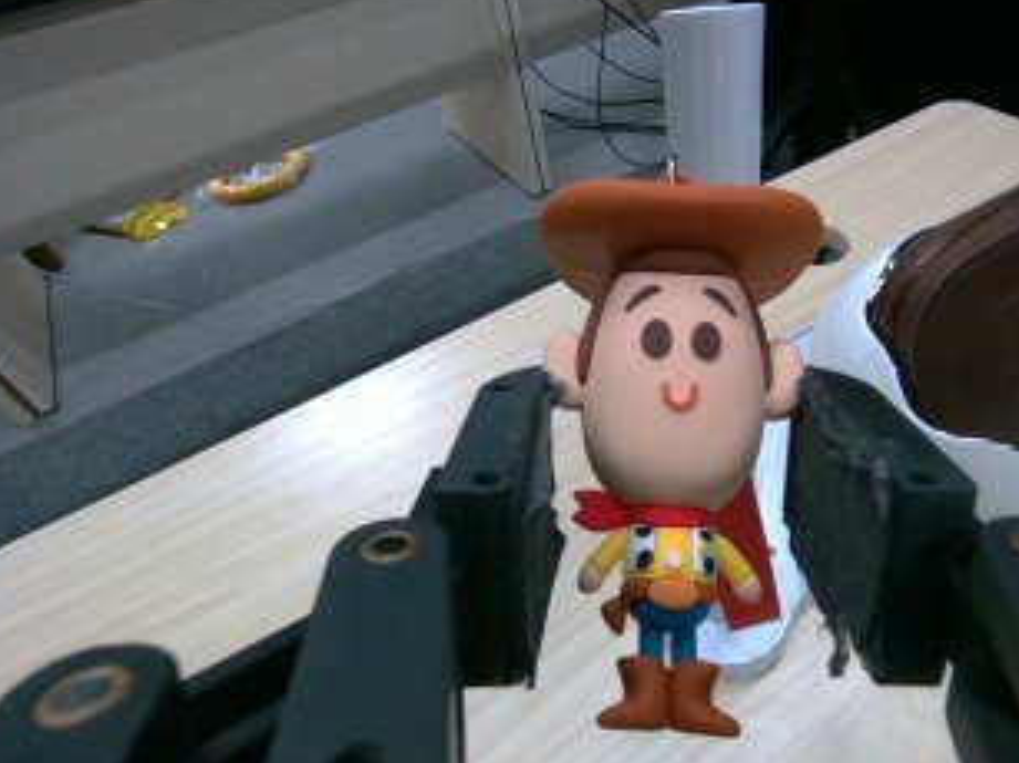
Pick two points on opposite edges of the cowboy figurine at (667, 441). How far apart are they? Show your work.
Actual size ≈ 6.0 cm
Opposite edges: (649, 727), (684, 181)
Apparent size = √((684 - 649)² + (727 - 181)²) = 547 px
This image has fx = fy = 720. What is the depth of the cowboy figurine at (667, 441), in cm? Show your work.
Distance from the camera = focal length · actual size / apparent size = 720 · 6.0 / 547 = 7.9 cm
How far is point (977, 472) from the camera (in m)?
0.27
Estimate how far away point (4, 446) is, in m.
1.38
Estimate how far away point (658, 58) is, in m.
2.25
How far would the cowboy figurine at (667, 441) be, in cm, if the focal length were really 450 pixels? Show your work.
Distance from the camera = focal length · actual size / apparent size = 450 · 6.0 / 547 = 4.9 cm
